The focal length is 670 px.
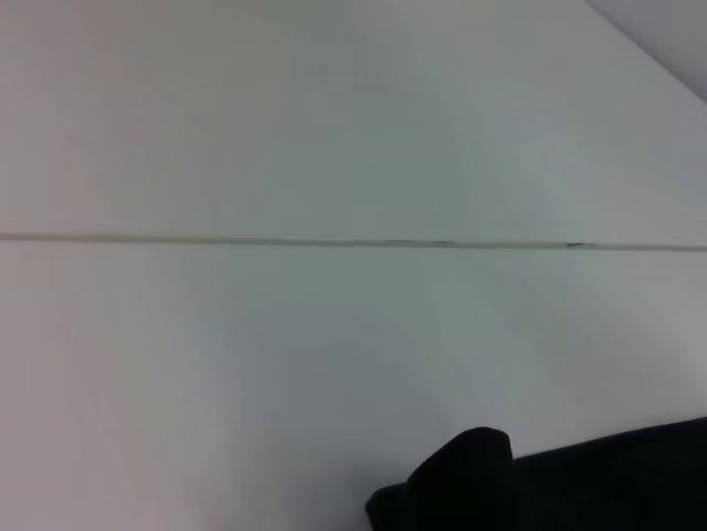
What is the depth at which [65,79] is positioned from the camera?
0.34 meters

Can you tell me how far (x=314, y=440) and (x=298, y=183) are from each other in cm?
15.5

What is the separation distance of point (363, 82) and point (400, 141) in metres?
0.07

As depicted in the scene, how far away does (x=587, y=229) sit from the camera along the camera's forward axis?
44.8 cm

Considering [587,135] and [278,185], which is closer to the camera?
[278,185]

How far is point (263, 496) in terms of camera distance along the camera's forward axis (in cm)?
21.9

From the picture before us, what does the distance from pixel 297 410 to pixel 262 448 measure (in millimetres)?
22

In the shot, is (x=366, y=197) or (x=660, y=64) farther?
(x=660, y=64)

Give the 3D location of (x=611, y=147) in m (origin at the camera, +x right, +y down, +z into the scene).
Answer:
(0.225, -0.103, 0.575)

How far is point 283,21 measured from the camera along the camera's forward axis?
493mm

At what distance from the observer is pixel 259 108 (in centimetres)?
39.1

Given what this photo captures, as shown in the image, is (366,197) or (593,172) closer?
(366,197)

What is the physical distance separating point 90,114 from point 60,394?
16.0cm

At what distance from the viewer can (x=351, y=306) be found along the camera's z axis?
0.990ft

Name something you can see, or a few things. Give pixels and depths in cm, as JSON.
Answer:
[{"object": "black shirt", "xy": [552, 487], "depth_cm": 26.8}]

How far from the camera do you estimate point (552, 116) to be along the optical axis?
0.57 meters

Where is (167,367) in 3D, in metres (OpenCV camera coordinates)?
(-0.063, 0.035, 0.240)

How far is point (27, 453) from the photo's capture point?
0.20m
